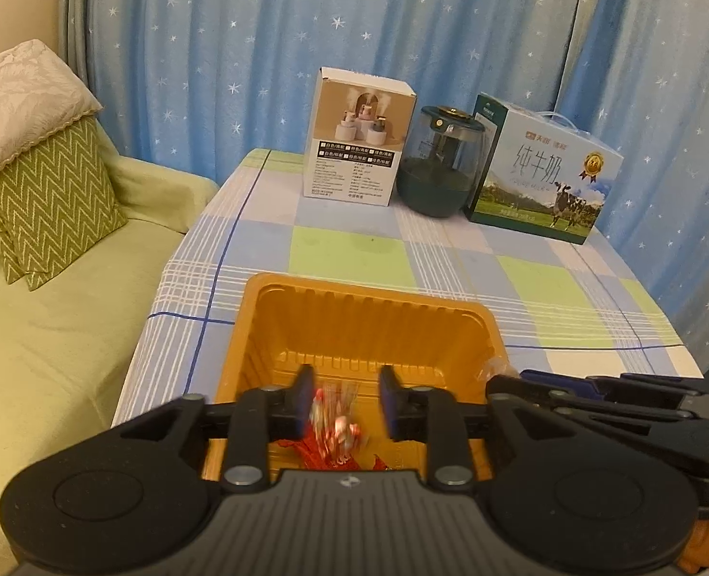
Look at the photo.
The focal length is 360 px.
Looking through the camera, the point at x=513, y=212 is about 56 cm away.
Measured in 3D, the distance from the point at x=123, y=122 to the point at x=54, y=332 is 75 cm.
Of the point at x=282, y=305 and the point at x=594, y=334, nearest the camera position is the point at x=282, y=305.
